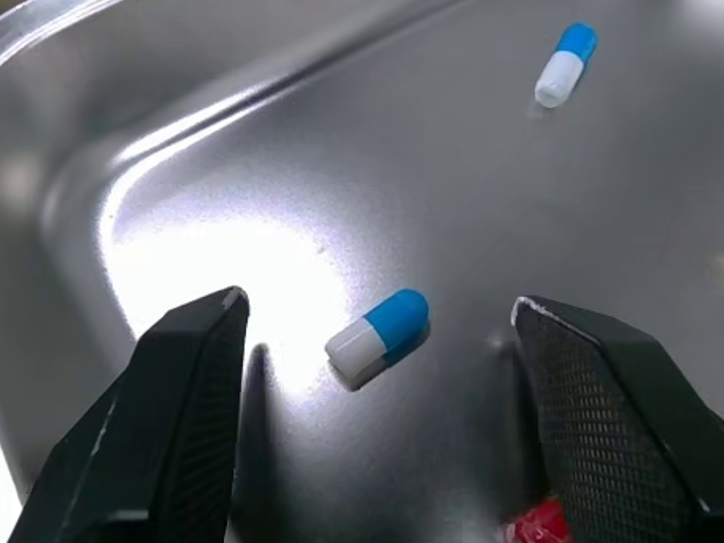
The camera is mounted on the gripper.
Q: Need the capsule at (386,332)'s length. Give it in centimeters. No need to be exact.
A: 2 centimeters.
